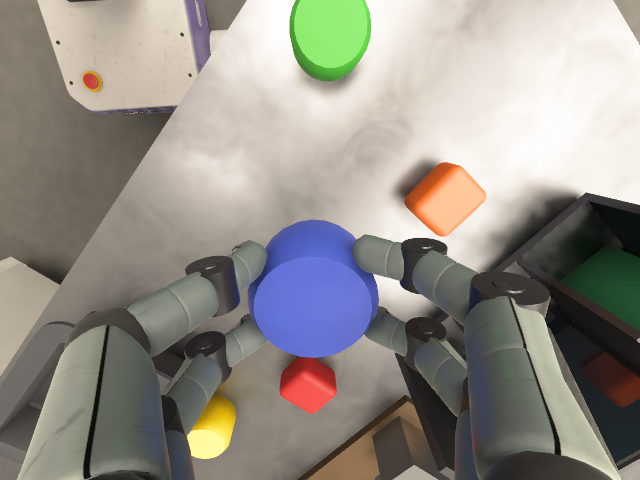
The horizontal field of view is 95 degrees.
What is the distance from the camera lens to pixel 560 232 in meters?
0.29

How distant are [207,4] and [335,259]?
109.8 cm

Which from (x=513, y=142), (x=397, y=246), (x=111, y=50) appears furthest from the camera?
(x=111, y=50)

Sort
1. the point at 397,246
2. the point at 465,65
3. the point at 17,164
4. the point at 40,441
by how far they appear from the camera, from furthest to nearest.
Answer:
the point at 17,164
the point at 465,65
the point at 397,246
the point at 40,441

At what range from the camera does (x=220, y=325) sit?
336 mm

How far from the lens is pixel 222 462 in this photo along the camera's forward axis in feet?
1.38

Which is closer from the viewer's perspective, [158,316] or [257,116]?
[158,316]

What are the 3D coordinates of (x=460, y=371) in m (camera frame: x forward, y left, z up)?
(0.098, -0.047, -0.044)

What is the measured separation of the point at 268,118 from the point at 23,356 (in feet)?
1.07

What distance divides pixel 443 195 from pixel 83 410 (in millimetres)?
256

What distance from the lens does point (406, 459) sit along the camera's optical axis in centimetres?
33.9

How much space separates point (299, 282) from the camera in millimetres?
119

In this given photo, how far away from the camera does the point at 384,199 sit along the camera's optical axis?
28.9cm

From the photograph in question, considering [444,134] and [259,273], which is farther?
[444,134]

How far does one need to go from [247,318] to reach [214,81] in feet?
0.70

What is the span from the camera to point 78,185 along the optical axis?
3.460ft

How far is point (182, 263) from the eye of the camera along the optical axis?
307 millimetres

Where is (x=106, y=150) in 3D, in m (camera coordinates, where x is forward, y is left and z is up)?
(1.015, 0.741, 0.311)

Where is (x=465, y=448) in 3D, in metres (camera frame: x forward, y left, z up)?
(0.077, -0.038, -0.055)

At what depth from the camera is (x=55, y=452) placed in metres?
0.04

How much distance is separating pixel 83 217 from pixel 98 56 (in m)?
0.64

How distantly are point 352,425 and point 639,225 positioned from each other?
383 millimetres

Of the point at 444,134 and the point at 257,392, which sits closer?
the point at 444,134
